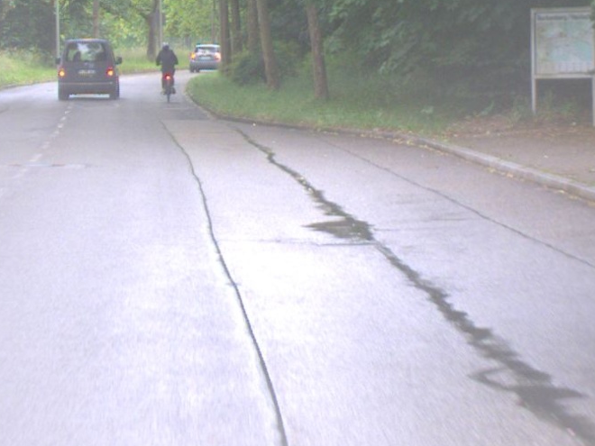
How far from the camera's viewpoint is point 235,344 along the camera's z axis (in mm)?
16456

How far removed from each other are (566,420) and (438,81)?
162ft

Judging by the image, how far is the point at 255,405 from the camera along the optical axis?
13.9 m

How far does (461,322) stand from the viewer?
1791 centimetres

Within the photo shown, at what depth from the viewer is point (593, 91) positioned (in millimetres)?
51164

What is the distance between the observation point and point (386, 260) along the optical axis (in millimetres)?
23028

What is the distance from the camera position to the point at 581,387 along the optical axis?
14.6m

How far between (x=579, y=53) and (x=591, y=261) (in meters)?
28.1

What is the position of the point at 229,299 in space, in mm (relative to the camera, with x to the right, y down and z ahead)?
(-422, 474, 19213)

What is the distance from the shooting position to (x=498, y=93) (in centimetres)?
5484

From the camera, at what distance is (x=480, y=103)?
178 feet

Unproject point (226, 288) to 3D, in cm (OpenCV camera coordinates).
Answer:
(-46, 43, 2029)

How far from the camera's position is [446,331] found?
57.7 feet

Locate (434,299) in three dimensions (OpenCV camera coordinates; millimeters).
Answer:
(866, 481, 19493)
